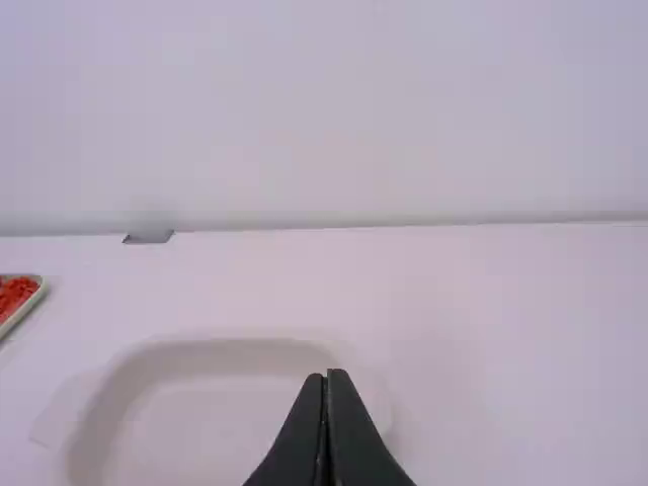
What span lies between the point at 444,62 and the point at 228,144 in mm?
298

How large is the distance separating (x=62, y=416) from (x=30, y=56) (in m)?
0.447

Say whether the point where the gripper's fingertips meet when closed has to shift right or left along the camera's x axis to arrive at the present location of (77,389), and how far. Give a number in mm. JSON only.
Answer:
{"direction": "left", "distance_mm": 180}

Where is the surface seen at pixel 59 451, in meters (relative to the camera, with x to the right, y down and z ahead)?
(-0.165, 0.126, 0.243)

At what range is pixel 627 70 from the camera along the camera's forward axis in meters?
0.501

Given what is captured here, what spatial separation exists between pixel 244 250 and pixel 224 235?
0.186ft

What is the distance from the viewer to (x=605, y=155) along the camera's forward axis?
0.557m

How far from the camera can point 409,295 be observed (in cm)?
44.1

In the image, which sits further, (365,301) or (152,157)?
(152,157)

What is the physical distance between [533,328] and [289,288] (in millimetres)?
258

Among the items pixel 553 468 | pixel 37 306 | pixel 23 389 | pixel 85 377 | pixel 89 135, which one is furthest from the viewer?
pixel 89 135

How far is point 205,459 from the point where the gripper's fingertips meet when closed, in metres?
0.233

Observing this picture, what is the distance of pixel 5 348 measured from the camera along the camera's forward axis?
1.234ft

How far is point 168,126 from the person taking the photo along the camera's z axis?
522mm

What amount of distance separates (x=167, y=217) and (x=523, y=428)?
51.4 centimetres

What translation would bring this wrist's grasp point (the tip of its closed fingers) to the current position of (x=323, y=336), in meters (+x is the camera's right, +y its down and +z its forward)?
(-0.003, 0.052, 0.292)

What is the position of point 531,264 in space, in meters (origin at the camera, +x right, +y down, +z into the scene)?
(0.256, 0.021, 0.491)

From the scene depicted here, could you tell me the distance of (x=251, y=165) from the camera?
1.807 ft

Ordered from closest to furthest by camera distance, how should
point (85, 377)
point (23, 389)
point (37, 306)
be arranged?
point (85, 377), point (23, 389), point (37, 306)

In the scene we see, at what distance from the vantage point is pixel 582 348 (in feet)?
1.202

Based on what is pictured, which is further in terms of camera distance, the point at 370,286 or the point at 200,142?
the point at 200,142

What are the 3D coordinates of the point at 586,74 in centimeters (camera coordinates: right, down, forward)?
(33.4, -22.2, 50.2)

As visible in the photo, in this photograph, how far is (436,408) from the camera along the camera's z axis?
12.36 inches

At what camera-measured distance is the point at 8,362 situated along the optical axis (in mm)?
361

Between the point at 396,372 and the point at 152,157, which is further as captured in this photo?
the point at 152,157

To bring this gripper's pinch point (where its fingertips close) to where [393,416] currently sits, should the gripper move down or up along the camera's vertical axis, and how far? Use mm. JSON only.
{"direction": "down", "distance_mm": 97}

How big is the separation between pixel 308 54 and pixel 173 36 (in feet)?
0.530
